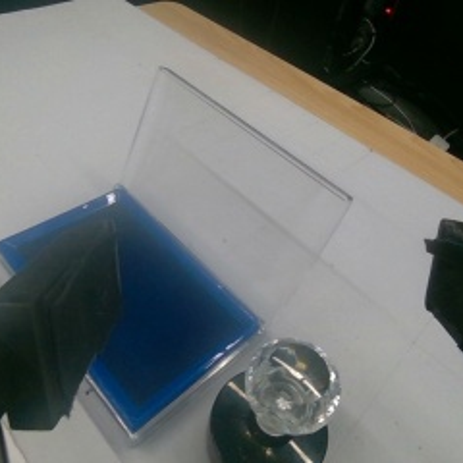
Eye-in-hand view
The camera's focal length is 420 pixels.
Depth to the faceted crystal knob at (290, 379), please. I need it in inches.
6

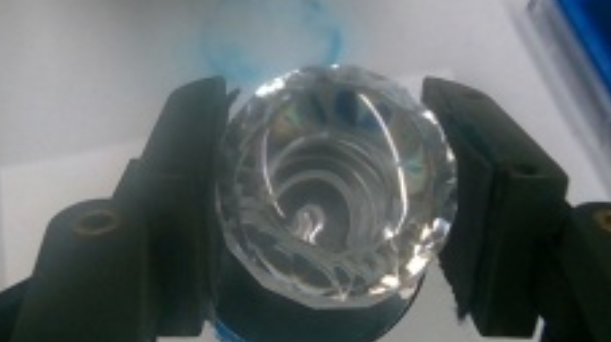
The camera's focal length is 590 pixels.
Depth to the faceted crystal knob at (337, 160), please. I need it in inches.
3

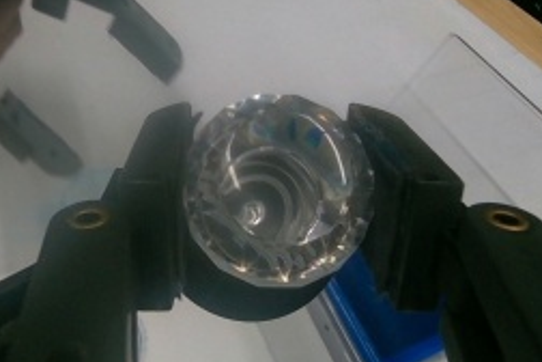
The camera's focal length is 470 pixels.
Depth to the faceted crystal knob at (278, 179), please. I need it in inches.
3

